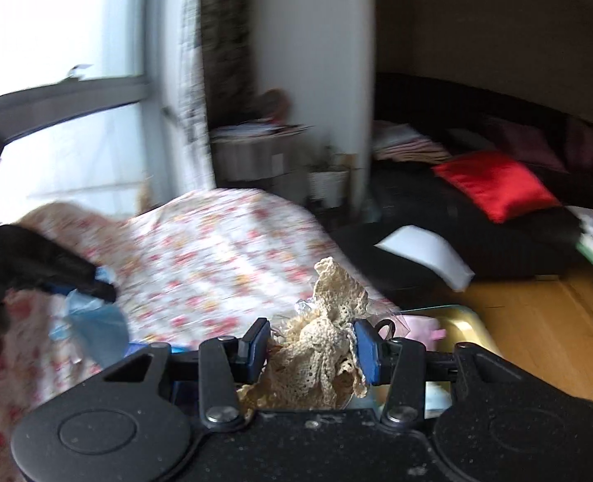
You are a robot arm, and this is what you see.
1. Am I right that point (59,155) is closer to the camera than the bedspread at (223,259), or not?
no
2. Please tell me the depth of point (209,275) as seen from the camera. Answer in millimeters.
558 millimeters
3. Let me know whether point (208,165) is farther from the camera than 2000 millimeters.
no
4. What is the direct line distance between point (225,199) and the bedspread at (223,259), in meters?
0.230 meters
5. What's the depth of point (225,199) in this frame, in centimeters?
77.8 centimeters
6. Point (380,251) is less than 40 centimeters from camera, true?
no
